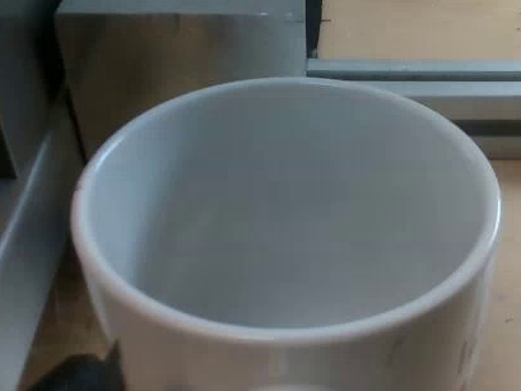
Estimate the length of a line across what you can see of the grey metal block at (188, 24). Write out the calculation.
Real span ≈ 7.4 cm
Opposite edges: (56, 27), (303, 23)
Span in pixels = √((303 - 56)² + (27 - 23)²) = 247 px
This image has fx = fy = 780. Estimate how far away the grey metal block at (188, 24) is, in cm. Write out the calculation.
Depth = focal length × real span / span in pixels = 780 × 7.4 / 247 = 23.4 cm
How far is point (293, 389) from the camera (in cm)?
12.5
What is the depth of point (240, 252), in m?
0.202
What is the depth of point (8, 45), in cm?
21.5
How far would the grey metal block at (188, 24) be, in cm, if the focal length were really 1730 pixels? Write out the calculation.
Depth = focal length × real span / span in pixels = 1730 × 7.4 / 247 = 51.8 cm
